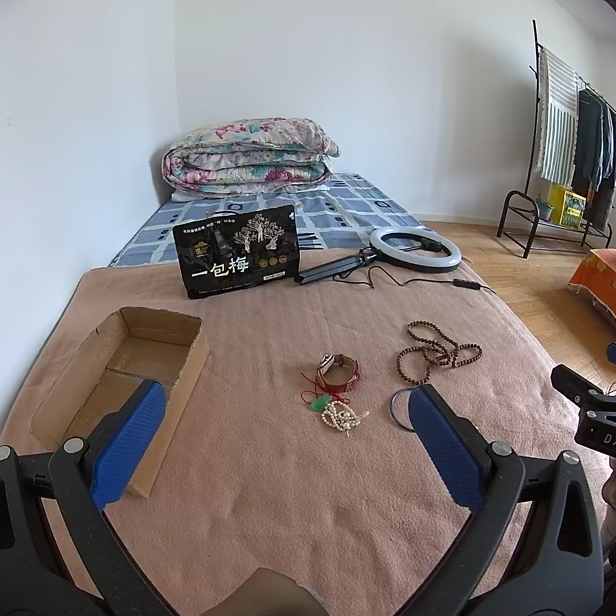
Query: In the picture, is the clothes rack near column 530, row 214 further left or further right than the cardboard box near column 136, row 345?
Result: right
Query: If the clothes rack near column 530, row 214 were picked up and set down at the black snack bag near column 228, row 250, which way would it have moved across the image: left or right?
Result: left
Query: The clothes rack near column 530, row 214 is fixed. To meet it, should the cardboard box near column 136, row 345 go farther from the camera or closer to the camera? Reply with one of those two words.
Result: farther
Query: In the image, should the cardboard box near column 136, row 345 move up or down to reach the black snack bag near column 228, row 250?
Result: up
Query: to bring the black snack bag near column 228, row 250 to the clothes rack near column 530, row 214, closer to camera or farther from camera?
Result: farther
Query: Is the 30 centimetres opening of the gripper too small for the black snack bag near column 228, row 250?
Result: no
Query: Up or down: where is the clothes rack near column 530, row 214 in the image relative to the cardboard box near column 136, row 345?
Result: up
